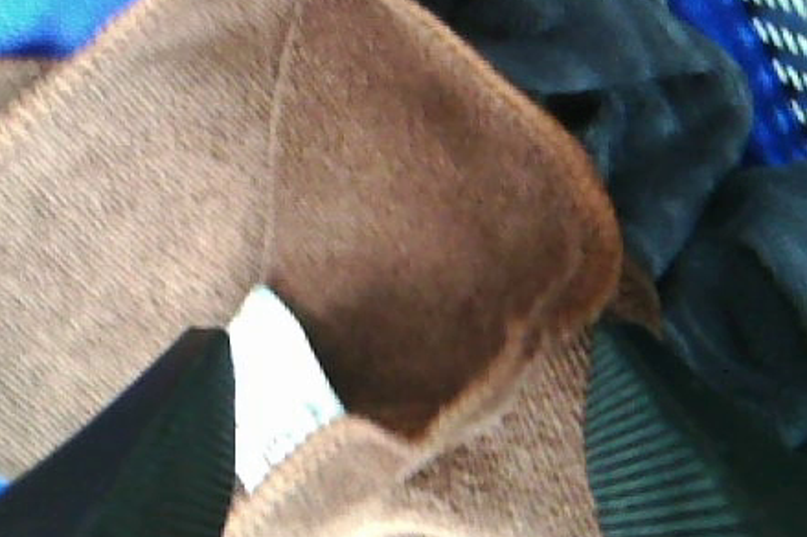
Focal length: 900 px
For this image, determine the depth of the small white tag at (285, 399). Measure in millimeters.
I'd say 153 millimetres.
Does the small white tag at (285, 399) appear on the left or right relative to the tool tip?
Should be left.
